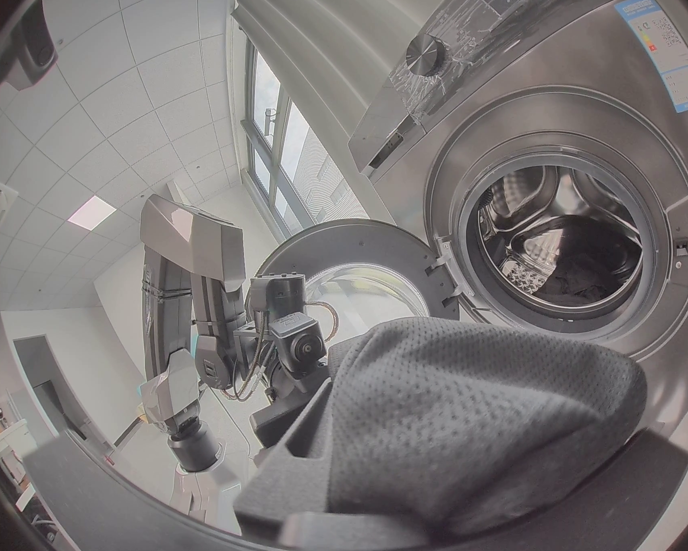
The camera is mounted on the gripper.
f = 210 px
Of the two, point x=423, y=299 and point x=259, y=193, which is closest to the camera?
point x=423, y=299
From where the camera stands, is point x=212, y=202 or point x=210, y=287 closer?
point x=210, y=287
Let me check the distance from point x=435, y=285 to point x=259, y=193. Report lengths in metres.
4.008 m
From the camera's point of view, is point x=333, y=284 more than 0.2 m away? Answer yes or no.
yes
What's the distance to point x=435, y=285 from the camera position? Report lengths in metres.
0.389 m
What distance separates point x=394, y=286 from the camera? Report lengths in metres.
0.384 m
